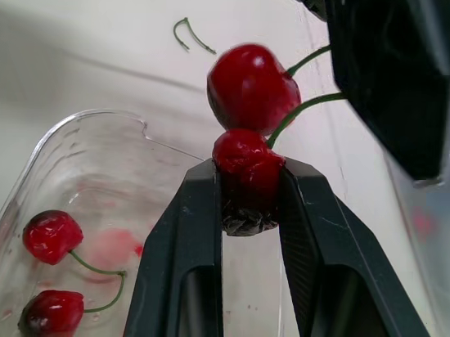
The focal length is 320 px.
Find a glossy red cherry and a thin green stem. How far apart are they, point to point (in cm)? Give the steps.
Glossy red cherry: pixel (51, 234), depth ≈ 18.1 cm
Thin green stem: pixel (123, 276), depth ≈ 21.4 cm
Gap in the image plane ≈ 4.8 cm
Depth gap = 21.4 - 18.1 = 3.3 cm
Distance = √(gap in the image plane² + depth gap²) = √(4.8² + 3.3²) = 5.8 cm
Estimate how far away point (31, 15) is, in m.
0.258
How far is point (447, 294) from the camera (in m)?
0.348
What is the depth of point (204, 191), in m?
0.074
